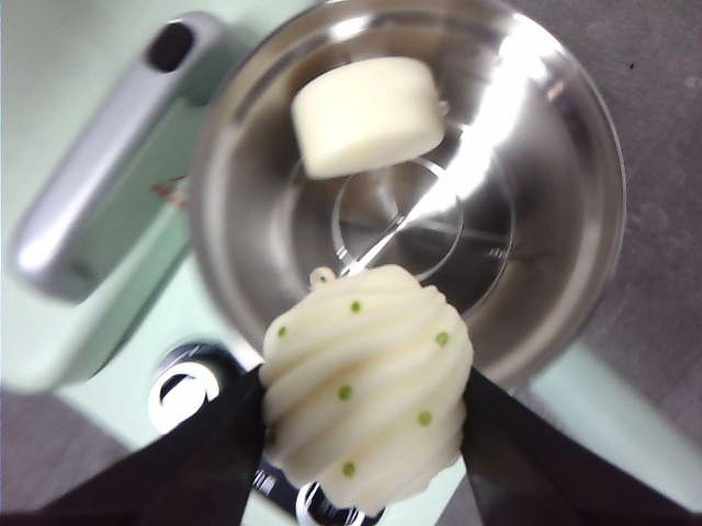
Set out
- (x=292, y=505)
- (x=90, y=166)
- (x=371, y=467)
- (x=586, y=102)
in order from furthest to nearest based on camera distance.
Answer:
1. (x=292, y=505)
2. (x=90, y=166)
3. (x=586, y=102)
4. (x=371, y=467)

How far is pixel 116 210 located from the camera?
22.5cm

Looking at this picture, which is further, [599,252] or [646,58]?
[646,58]

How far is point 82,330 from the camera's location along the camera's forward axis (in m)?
0.230

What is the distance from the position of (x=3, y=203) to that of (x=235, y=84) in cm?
13.9

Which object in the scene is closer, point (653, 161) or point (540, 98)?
point (540, 98)

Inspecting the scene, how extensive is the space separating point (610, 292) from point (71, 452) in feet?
1.150

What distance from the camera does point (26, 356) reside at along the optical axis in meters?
0.229

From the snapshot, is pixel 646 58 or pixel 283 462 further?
pixel 646 58

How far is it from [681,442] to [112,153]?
246 mm

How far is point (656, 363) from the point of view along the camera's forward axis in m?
0.303

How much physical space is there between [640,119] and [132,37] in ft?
0.985

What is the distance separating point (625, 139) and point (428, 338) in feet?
0.918

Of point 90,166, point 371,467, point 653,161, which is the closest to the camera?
point 371,467

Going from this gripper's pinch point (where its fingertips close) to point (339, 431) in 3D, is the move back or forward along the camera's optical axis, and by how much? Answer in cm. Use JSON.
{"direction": "back", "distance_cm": 2.8}

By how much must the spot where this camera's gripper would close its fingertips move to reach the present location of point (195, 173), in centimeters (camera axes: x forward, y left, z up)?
(5.6, 6.0, 6.1)

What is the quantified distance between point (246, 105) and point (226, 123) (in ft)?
0.034

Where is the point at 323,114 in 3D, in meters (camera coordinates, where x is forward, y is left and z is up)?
(0.196, 0.015, 0.058)

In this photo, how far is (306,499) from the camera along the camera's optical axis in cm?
23.1

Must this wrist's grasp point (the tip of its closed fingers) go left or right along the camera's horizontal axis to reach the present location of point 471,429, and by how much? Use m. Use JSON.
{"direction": "right", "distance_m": 0.022}

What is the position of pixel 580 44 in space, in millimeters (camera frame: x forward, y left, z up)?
(325, -144, 142)

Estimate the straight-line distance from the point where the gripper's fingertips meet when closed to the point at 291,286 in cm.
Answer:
10.4

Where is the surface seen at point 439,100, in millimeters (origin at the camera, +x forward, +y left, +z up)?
(210, -34, 68)

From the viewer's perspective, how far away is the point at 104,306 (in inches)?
9.12

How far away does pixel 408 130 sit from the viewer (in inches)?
7.68

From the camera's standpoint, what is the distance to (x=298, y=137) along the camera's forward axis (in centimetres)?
21.2

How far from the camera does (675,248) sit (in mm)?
310
